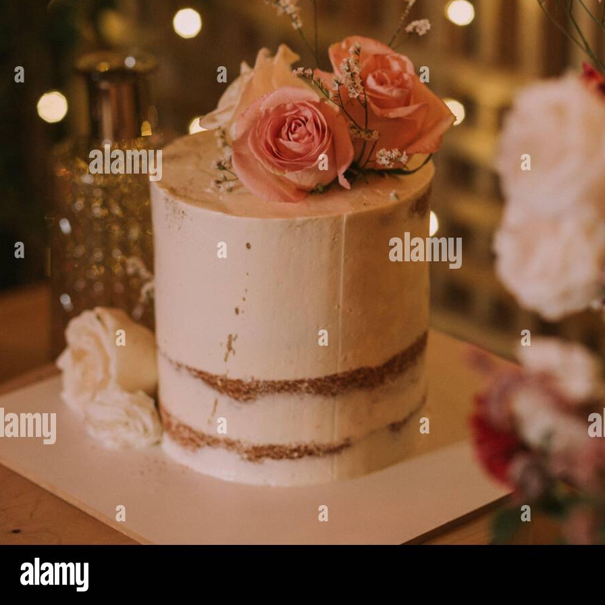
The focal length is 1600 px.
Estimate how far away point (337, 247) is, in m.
0.900
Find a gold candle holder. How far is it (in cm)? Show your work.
Location: (103, 199)
Edges: (56, 352), (117, 52)
Span in pixels = √((117 - 56)² + (352 - 52)²) = 306 px
Actual span ≈ 21.1 cm
Distance = focal length × actual span / span in pixels = 1600 × 21.1 / 306 = 110.3 cm
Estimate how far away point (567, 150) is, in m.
0.659
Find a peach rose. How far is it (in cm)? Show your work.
Location: (393, 99)
Edges: (342, 41), (437, 150)
Span in pixels = √((437 - 342)² + (150 - 41)²) = 145 px
Actual span ≈ 8.3 cm
Distance = focal length × actual span / span in pixels = 1600 × 8.3 / 145 = 91.6 cm
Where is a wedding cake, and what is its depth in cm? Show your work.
Location: (279, 275)
Edges: (206, 471), (406, 1)
Span in pixels = √((406 - 206)² + (471 - 1)²) = 511 px
Actual span ≈ 29.7 cm
Distance = focal length × actual span / span in pixels = 1600 × 29.7 / 511 = 93.0 cm
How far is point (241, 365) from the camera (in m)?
0.920
